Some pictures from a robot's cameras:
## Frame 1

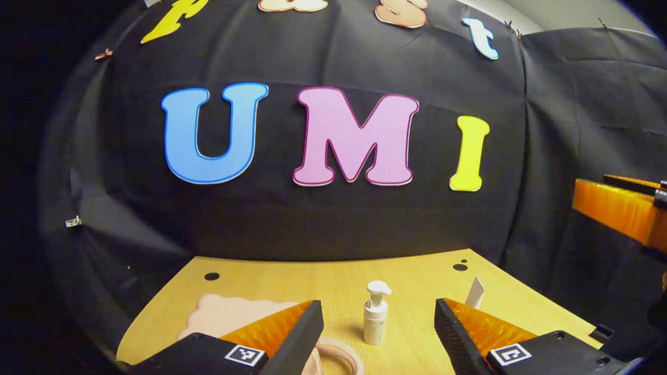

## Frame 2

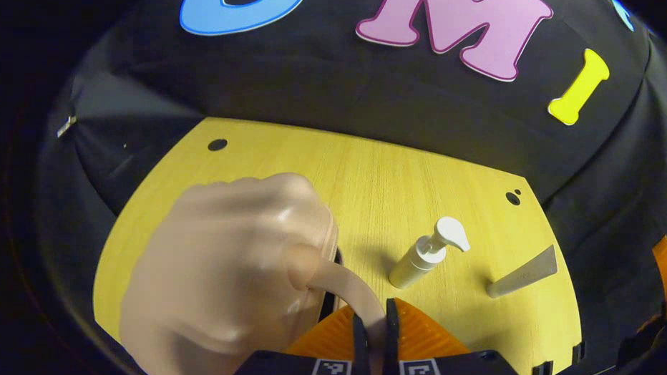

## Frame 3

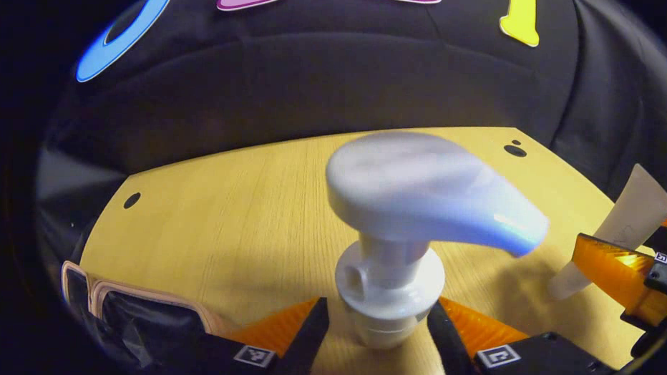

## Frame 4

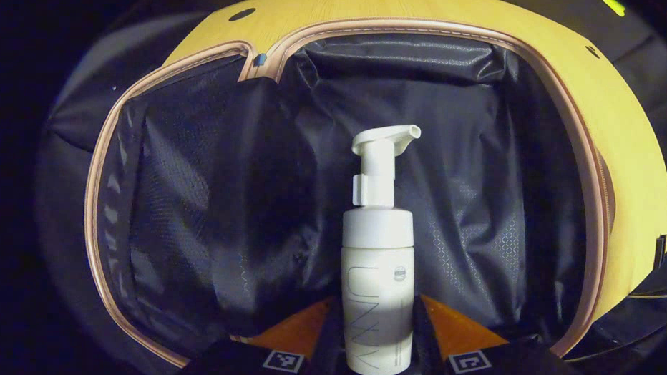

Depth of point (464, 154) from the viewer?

164 millimeters

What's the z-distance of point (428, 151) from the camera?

168 millimeters

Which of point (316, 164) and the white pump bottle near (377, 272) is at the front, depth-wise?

the white pump bottle near (377, 272)

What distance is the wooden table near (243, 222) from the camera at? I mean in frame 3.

304 millimeters

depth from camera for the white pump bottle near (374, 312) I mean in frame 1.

347 millimeters

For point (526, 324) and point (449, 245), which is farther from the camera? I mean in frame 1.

point (449, 245)

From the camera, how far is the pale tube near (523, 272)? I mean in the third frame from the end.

258 millimeters

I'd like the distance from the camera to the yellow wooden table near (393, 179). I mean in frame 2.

521 millimeters

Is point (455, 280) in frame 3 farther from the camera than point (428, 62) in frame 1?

no

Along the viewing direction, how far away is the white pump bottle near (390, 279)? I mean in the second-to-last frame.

83 millimeters

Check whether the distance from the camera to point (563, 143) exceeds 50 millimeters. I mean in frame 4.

yes

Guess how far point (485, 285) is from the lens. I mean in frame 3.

181 millimeters

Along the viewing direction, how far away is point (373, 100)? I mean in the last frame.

179 millimeters

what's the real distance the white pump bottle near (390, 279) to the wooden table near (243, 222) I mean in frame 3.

266 millimeters

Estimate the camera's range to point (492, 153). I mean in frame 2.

549 millimeters

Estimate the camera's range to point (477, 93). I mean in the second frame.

408 millimeters

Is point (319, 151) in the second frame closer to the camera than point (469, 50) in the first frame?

yes

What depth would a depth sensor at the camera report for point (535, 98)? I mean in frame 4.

125 millimeters

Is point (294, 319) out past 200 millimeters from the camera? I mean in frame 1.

no

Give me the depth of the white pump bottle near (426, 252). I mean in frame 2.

250 millimeters

